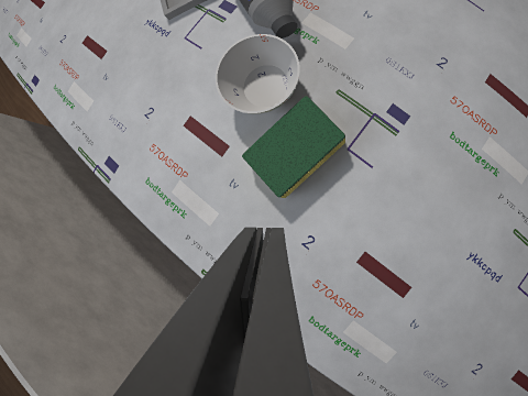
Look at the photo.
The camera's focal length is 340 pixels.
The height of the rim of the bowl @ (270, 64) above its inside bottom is 0.046 metres.
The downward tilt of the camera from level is 76°.
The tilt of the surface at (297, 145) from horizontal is 0°.
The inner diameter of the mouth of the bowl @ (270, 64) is 0.094 metres.
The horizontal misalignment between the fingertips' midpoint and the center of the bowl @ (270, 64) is 0.181 metres.
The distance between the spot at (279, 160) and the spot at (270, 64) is 0.134 metres.
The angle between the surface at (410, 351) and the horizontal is 0°.
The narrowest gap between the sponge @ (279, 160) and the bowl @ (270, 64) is 0.010 metres.
